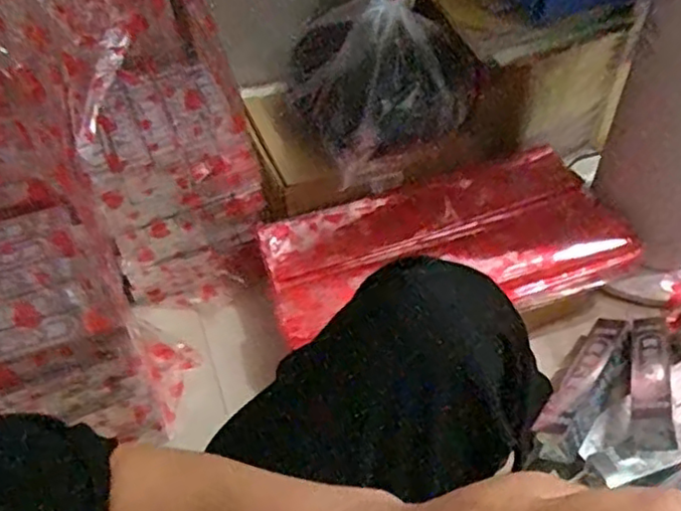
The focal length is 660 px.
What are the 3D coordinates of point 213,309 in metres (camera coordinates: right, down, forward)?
(-0.196, 0.083, 1.022)

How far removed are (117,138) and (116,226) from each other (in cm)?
14.5

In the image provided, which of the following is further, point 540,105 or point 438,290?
point 540,105

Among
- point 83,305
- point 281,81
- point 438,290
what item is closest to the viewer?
point 438,290

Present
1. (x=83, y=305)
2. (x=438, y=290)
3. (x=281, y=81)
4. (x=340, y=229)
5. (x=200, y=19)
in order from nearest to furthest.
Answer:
(x=438, y=290), (x=83, y=305), (x=200, y=19), (x=340, y=229), (x=281, y=81)

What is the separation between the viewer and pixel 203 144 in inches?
33.38

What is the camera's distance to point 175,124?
0.811 metres

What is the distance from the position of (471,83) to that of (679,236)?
376 mm

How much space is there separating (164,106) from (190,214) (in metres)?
0.188

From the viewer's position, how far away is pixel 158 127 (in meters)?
0.807

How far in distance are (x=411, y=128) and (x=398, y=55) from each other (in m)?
0.105

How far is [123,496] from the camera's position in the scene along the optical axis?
31.7 centimetres

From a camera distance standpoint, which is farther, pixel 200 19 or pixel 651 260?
pixel 651 260

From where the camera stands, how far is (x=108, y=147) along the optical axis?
814mm

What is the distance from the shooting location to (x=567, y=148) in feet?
3.789

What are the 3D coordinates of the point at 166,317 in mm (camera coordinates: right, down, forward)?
(-272, 97, 1029)

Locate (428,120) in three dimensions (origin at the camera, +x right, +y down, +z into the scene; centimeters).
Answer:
(12.1, -18.8, 92.2)

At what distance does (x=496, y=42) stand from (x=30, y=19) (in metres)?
0.568

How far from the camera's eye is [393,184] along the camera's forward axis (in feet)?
3.288

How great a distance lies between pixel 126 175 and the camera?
84.8cm

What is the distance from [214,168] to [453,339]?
524mm

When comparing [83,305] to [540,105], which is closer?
[83,305]

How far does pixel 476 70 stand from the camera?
34.88 inches
